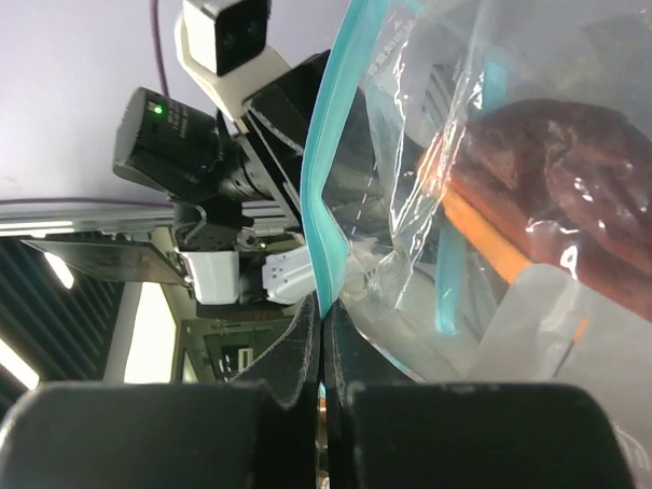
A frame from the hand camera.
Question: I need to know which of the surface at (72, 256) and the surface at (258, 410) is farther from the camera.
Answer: the surface at (72, 256)

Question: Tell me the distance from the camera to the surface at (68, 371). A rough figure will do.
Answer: 335 cm

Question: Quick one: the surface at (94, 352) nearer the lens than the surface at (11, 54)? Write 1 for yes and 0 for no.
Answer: 0

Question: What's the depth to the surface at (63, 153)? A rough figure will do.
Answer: 73 cm

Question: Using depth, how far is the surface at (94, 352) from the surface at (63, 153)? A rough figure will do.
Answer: 351 cm

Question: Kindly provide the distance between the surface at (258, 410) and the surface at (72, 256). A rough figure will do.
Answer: 104 cm

